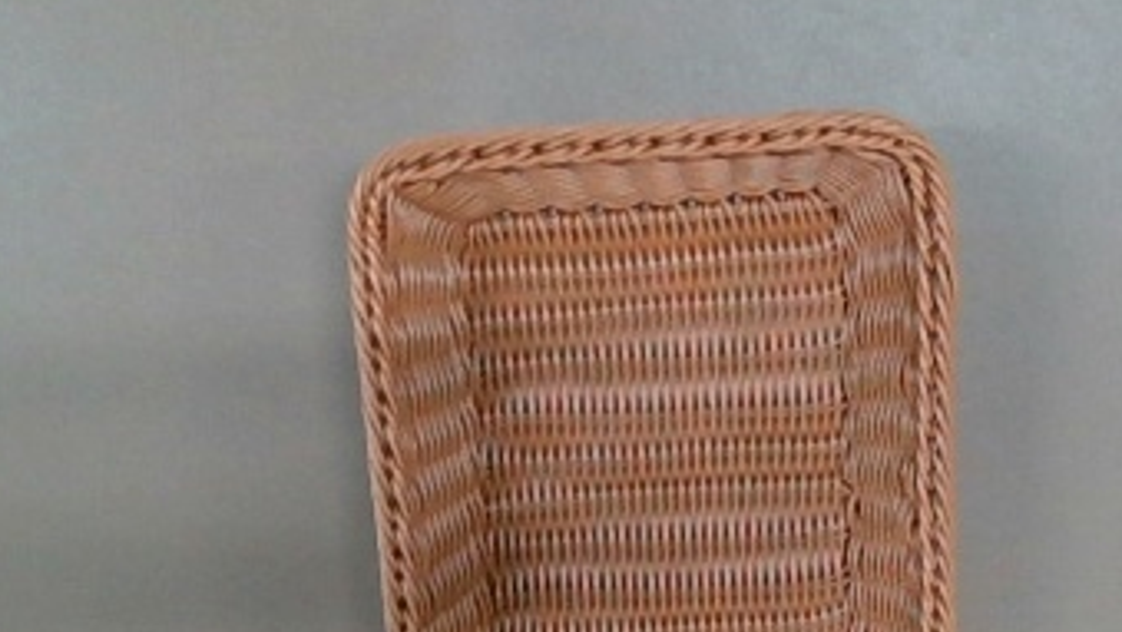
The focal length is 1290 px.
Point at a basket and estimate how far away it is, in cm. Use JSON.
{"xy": [656, 345], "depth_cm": 58.2}
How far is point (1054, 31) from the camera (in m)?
0.556
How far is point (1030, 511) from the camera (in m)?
0.599
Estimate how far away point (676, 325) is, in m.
0.580
